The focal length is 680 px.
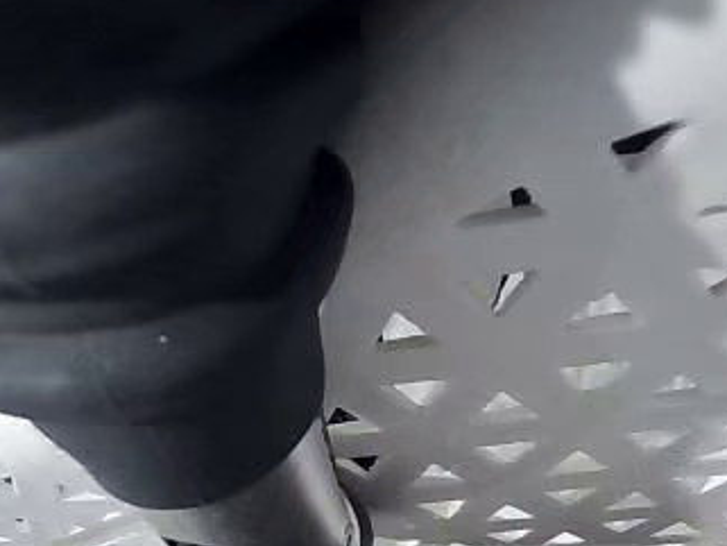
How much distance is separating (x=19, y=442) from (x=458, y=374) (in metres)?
0.062

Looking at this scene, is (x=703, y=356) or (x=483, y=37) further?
(x=703, y=356)

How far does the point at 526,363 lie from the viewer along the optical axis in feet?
0.289

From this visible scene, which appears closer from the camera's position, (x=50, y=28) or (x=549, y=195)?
(x=50, y=28)

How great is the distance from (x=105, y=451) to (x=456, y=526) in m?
0.081

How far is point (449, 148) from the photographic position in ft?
0.210

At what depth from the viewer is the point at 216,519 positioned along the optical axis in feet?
0.256

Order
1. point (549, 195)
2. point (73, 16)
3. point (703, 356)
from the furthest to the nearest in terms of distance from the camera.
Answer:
point (703, 356), point (549, 195), point (73, 16)

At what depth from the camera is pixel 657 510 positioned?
0.124 meters

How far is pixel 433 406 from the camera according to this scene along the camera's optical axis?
0.313ft

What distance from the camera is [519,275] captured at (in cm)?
7.6

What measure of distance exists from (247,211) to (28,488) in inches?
3.00

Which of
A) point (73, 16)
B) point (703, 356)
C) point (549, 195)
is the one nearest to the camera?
point (73, 16)

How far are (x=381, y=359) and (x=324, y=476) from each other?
0.017 m

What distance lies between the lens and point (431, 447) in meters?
0.103

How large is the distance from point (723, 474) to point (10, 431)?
0.113 metres

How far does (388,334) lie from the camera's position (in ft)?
0.273

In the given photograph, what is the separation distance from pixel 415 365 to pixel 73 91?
55 millimetres

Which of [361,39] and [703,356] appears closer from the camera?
[361,39]

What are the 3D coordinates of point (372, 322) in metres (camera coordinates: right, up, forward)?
(0.001, -0.006, 0.082)

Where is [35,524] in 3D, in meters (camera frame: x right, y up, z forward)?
(-0.058, -0.044, 0.115)

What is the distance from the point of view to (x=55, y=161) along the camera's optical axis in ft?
0.156

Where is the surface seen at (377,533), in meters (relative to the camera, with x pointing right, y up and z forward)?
(0.003, -0.051, 0.128)
